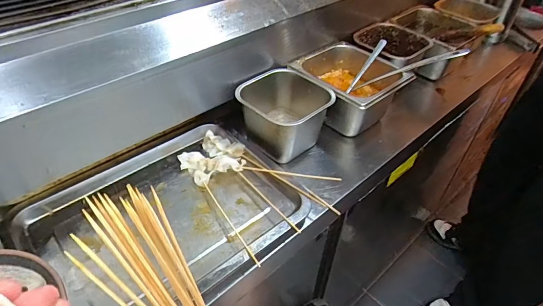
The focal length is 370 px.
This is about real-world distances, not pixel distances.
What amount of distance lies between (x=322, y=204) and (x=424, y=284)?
873mm

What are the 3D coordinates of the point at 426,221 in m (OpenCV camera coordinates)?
(0.590, 0.259, 1.397)

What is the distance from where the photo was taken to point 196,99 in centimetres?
69.6

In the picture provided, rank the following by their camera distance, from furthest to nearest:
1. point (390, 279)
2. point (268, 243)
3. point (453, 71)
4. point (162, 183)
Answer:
point (390, 279), point (453, 71), point (162, 183), point (268, 243)

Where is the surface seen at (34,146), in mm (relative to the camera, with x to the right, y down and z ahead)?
(-377, -10, 585)

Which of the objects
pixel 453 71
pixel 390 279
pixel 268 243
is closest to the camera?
pixel 268 243

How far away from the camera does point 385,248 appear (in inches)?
51.92

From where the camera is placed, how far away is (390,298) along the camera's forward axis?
119.6 cm

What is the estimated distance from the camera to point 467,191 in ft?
4.450

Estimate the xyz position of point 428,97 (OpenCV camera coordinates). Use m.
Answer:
(0.337, -0.120, 0.787)

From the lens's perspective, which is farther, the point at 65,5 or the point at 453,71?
the point at 453,71

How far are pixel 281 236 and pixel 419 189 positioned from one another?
3.264ft

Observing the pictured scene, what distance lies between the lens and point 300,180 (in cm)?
57.1

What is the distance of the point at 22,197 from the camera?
48.9 centimetres

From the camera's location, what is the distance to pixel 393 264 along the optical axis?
4.208 feet

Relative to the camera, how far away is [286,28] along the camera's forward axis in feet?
2.566

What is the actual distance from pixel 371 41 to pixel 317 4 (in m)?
0.182

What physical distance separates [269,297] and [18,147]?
47.7cm

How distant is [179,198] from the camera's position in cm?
53.6

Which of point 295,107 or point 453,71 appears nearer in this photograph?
point 295,107

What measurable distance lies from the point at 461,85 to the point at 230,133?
0.595m

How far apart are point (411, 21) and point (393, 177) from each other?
40.9cm

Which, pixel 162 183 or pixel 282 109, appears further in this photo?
pixel 282 109
